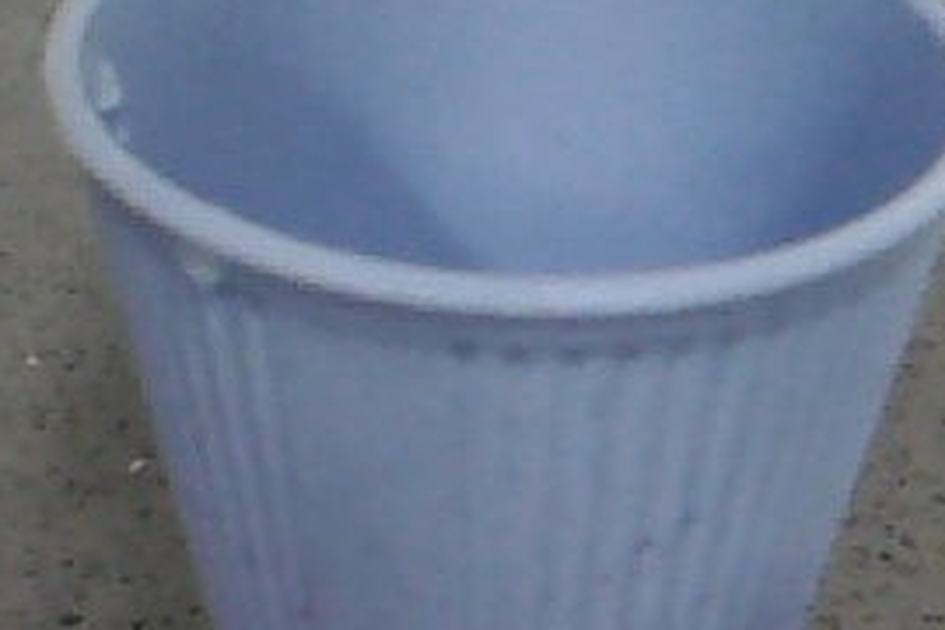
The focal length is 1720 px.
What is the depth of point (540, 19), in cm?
18.4
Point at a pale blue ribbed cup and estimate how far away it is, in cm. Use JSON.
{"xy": [526, 190], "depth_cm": 19.1}
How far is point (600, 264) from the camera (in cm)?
19.2
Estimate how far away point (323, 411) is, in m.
0.136
